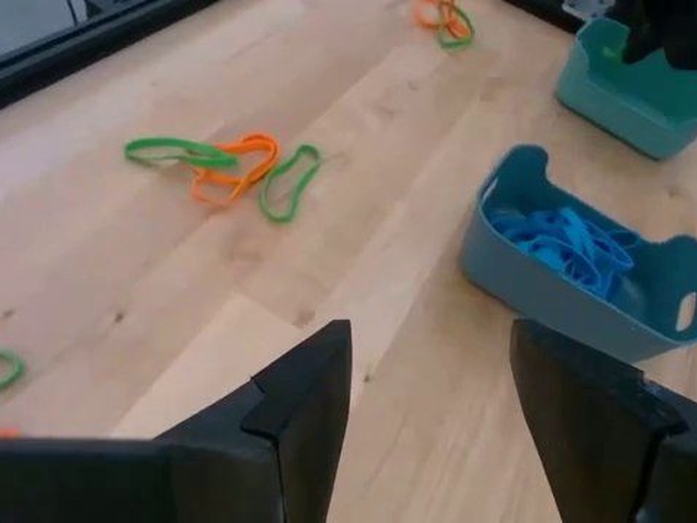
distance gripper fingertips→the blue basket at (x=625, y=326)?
About 19.8 cm
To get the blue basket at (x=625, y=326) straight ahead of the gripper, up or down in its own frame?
Down
